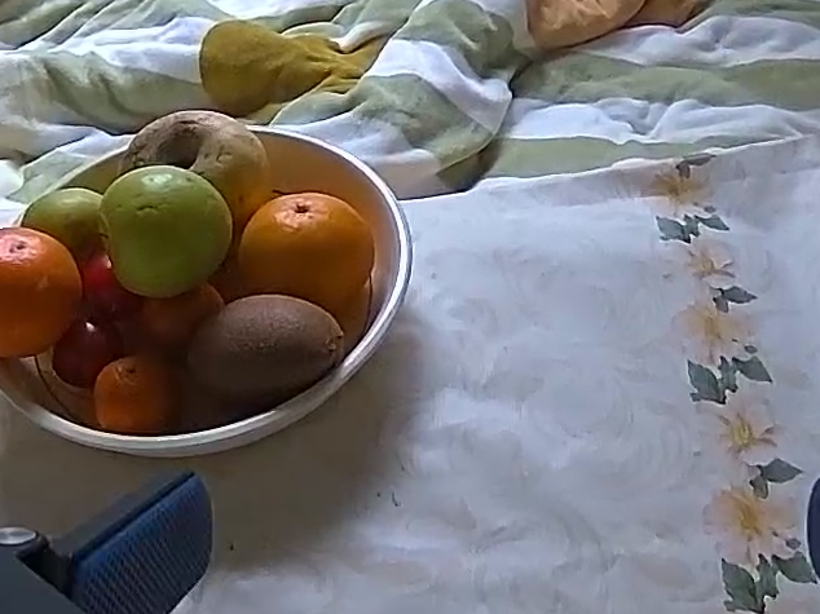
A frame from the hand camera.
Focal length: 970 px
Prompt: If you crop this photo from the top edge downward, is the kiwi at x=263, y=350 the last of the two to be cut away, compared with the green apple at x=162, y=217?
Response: Yes.

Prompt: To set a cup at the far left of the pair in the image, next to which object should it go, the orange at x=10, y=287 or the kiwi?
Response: The orange.

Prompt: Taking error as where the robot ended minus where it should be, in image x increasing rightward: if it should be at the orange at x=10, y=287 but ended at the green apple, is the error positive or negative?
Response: Positive.

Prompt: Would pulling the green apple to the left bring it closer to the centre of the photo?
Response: No.

